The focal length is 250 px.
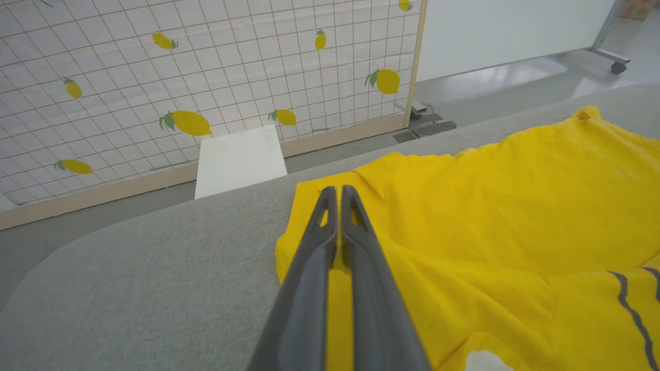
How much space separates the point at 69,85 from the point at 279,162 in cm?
50.6

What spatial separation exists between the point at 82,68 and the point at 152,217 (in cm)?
50.9

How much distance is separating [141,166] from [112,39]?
357 millimetres

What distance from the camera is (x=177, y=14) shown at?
525mm

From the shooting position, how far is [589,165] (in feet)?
0.852

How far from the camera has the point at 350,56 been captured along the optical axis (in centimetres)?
70.3

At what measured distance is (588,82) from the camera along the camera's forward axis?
3.725 feet

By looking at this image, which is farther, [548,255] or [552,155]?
[552,155]

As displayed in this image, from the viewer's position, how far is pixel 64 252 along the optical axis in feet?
0.869

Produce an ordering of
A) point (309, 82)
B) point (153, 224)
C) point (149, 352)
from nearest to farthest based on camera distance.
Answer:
point (149, 352) < point (153, 224) < point (309, 82)

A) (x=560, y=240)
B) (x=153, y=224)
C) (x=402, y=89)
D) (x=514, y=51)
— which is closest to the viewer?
(x=560, y=240)

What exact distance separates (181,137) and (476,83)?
1.224 metres

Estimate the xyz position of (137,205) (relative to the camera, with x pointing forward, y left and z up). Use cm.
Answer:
(78.7, 61.0, -9.3)

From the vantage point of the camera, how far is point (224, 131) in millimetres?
740

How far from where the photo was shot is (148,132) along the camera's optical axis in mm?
677

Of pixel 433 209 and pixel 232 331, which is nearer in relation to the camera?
pixel 232 331

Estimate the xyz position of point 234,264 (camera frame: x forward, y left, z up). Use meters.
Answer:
(0.221, 0.084, -0.078)

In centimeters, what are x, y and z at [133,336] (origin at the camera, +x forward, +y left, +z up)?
(18.6, 15.1, -12.4)

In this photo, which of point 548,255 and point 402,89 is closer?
point 548,255

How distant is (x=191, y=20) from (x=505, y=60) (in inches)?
48.31

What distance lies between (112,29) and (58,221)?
0.671 metres

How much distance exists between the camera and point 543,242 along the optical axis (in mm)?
204

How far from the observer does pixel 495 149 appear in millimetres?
295
